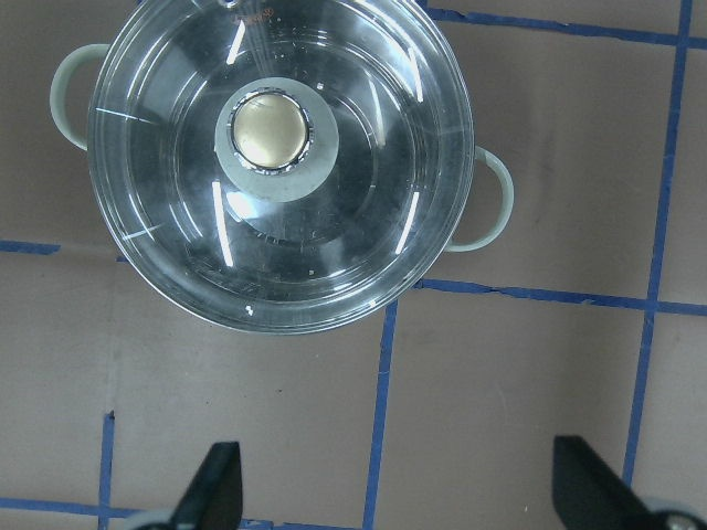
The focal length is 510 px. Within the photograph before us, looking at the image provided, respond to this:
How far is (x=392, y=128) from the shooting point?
0.388 m

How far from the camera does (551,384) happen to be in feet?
1.548

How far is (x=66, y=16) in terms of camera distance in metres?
0.447

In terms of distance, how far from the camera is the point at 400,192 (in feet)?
1.294

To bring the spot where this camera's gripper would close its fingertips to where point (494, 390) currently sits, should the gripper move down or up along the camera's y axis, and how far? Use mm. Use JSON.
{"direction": "down", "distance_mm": 57}

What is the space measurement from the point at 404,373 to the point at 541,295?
0.143m

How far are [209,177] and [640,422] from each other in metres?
0.440

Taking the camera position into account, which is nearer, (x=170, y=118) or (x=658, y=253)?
(x=170, y=118)

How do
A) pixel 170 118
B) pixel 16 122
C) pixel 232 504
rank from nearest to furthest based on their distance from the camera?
pixel 232 504, pixel 170 118, pixel 16 122

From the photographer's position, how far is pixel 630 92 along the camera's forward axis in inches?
17.96

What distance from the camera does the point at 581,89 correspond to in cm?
45.6

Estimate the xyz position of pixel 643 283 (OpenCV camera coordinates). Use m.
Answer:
(0.262, 0.017, 0.467)

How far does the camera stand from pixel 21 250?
0.459 metres

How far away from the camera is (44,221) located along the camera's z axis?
458mm

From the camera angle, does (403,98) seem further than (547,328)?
No

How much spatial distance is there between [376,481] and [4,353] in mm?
358

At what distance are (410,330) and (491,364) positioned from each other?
0.264 ft

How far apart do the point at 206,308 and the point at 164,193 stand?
0.295 ft

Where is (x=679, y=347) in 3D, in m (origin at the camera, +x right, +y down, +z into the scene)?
(0.298, 0.076, 0.471)

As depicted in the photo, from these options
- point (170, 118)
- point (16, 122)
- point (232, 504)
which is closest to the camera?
point (232, 504)

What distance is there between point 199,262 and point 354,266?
4.30 inches

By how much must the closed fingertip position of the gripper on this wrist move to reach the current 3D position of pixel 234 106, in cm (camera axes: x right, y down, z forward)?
(-7.4, -13.9, 10.3)

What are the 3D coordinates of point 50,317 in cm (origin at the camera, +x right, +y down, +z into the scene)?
(-27.6, 4.7, 46.3)

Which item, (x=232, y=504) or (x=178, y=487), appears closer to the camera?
(x=232, y=504)

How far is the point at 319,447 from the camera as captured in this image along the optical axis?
0.473 meters

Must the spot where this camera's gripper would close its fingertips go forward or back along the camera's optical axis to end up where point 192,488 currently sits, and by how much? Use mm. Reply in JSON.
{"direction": "back", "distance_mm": 41}

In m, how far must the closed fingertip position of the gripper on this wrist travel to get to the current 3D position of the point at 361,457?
0.336
